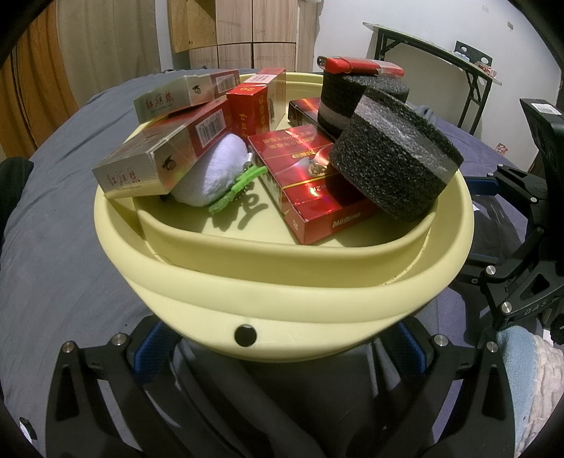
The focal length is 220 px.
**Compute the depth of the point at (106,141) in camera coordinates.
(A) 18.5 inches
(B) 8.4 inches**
B

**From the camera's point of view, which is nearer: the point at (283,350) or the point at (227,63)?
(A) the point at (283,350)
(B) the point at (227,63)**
A

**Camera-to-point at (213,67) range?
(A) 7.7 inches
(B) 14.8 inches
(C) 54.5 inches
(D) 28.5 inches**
C

